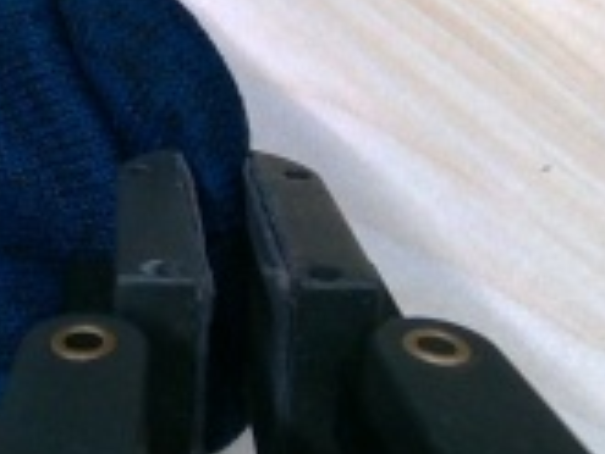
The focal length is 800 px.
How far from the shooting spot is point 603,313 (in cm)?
18.0

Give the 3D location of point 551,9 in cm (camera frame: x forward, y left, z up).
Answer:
(20.2, -5.8, 5.2)

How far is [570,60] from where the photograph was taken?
198 mm

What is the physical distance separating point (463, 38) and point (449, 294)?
6.2 cm

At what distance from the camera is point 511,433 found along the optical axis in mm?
63

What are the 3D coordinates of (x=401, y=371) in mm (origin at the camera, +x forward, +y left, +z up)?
(70, -8, -12)

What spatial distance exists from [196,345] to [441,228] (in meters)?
0.114

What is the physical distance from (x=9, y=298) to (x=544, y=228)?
4.97 inches

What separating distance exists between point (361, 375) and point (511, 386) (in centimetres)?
1.2

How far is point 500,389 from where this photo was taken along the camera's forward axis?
2.70 inches

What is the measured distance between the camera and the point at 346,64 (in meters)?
0.190

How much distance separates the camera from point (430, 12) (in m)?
0.197

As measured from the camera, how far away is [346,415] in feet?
0.252

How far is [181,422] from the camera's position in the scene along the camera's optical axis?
0.246 ft

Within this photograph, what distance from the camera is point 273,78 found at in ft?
0.610

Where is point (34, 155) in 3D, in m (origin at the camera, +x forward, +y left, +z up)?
(0.093, 0.032, 0.009)

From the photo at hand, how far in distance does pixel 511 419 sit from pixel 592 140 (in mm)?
140
